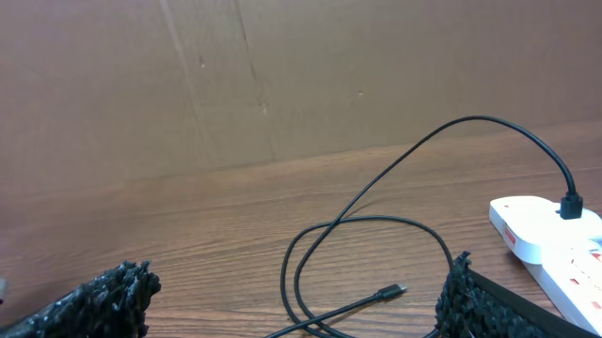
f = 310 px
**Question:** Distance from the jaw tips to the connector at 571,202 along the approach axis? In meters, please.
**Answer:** 0.151 m.

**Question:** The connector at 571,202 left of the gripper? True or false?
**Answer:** False.

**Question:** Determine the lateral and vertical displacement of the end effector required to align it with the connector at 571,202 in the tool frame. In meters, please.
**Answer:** Right by 0.231 m / down by 0.062 m.

